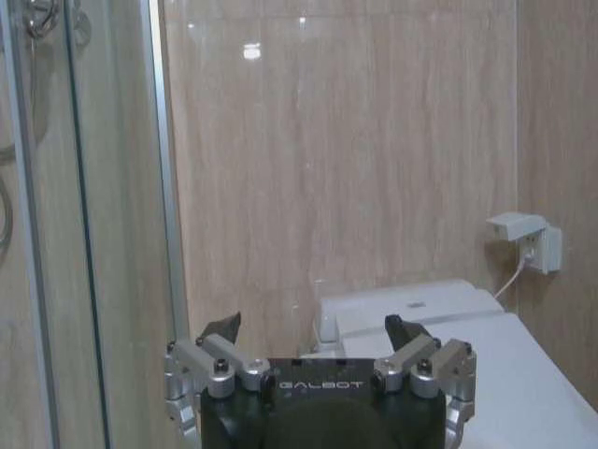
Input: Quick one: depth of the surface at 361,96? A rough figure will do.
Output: ~35 inches
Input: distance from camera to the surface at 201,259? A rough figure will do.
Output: ~35 inches
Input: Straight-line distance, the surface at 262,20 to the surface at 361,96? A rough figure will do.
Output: ~13 inches
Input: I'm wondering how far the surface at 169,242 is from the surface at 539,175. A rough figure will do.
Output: ~43 inches
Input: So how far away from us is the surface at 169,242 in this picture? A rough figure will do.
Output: ~33 inches
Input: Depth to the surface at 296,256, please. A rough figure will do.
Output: ~36 inches
